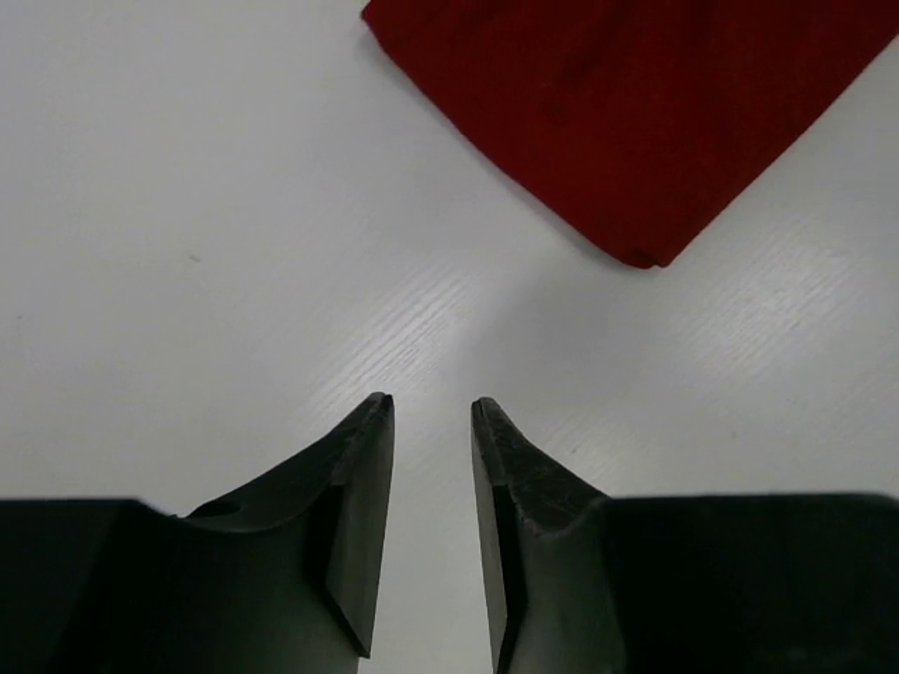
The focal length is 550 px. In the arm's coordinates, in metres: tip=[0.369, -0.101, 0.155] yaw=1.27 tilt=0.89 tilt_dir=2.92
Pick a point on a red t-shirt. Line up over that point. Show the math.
Red t-shirt: pixel (632, 114)
Spot straight below the gripper: (470, 374)
Offset right in the picture ≈ 0.080 m
Offset up in the picture ≈ 0.123 m
Picture right, in the arm's axes = (cos(yaw), sin(yaw)) = (cos(1.27), sin(1.27)) = (0.296, 0.955)
Picture up, in the arm's axes = (-sin(yaw), cos(yaw)) = (-0.955, 0.296)
Move = offset right · picture right + offset up · picture up = 0.080 · (0.296, 0.955) + 0.123 · (-0.955, 0.296) = (-0.094, 0.113) m
New position = tip + move = (0.369, -0.101) + (-0.094, 0.113) = (0.275, 0.012) m
Distance to move = √((-0.094)² + 0.113²) = 0.147 m
Lined up before moving (within 0.02 m)? 0.147 ≥ 0.02, so no
